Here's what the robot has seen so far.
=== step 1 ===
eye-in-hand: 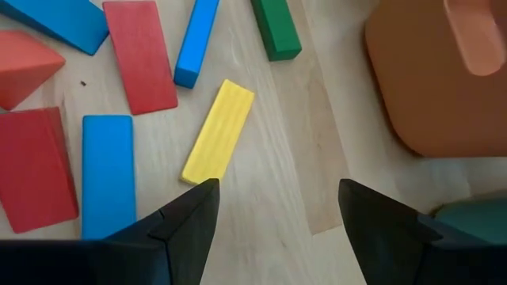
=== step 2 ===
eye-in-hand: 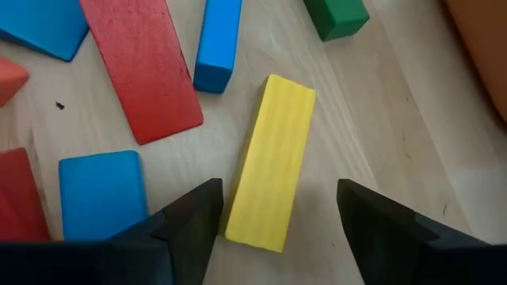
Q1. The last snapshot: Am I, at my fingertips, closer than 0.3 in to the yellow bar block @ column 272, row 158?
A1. Nope.

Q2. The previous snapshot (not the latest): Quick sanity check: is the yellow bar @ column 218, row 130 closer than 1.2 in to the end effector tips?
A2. Nope.

